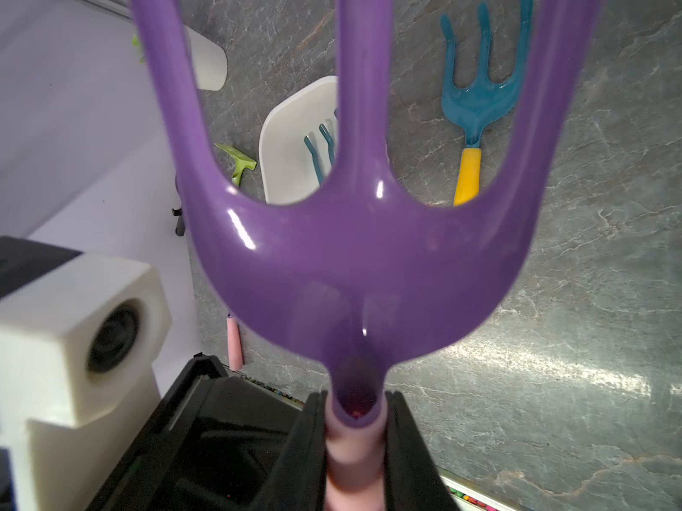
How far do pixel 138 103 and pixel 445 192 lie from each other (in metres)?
0.650

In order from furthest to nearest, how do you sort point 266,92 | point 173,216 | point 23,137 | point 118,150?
1. point 173,216
2. point 118,150
3. point 23,137
4. point 266,92

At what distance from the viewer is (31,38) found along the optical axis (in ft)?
1.606

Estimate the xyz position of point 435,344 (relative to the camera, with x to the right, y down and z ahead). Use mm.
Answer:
(31, 27, 93)

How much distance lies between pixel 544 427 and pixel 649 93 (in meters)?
0.277

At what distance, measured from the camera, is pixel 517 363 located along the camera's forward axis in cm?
27.9

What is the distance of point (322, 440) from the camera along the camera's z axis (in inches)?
2.96

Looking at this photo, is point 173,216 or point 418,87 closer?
point 418,87

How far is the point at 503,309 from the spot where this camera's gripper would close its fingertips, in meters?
0.241

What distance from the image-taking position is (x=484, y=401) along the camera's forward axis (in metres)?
0.304

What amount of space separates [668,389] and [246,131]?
566mm

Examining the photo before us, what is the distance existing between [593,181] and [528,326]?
129 millimetres

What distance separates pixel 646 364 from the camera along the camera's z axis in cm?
22.2

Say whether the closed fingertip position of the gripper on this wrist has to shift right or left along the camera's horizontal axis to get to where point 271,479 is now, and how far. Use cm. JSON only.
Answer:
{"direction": "left", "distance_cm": 1.9}

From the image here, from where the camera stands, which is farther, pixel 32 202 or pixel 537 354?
pixel 32 202

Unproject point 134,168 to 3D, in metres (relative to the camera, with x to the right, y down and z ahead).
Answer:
(-0.423, -0.167, 0.599)

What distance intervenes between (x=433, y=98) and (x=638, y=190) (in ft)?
0.615

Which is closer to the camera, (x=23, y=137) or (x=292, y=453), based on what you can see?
(x=292, y=453)

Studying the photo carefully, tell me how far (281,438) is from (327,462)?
31 mm

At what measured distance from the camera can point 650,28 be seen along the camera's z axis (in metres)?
0.193

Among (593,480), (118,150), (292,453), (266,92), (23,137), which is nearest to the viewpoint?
(292,453)

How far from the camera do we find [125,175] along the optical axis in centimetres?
59.0

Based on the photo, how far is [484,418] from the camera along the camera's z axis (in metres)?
0.306

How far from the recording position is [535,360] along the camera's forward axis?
26.9cm

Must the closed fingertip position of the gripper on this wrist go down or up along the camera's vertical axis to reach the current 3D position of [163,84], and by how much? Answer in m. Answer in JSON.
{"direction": "up", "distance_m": 0.083}

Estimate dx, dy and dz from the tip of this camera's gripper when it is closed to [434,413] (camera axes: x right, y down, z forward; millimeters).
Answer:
(108, 127, 246)

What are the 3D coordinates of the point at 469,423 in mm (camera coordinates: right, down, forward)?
(143, 173, 318)
